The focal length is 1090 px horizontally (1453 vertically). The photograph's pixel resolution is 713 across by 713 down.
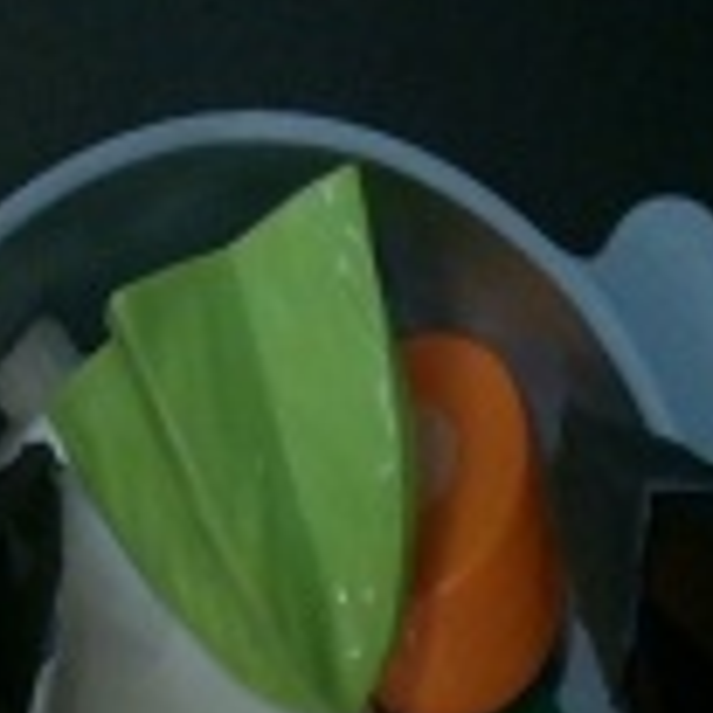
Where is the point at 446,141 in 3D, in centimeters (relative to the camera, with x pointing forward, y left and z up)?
(17.6, -1.4, 2.6)

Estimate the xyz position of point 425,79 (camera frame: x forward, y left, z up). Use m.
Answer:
(0.175, -0.011, 0.033)

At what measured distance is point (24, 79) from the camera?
167 millimetres

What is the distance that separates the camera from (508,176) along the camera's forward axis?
177 mm

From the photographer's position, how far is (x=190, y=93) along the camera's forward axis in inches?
6.70

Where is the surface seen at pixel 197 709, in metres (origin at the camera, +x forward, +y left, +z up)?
(0.143, 0.021, -0.035)

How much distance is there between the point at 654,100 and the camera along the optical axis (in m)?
0.180

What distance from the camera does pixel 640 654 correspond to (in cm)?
12.8

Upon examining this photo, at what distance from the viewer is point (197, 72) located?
6.71 inches

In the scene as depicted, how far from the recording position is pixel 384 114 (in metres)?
0.174

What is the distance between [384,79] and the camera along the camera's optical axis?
0.174m

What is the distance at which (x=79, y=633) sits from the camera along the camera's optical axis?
14.4 centimetres
